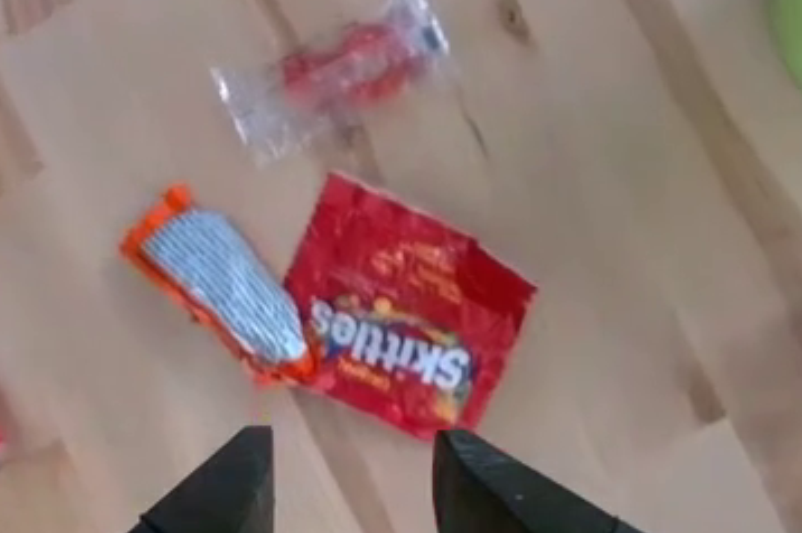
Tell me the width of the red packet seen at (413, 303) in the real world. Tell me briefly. Around 3.2 in, I'd say.
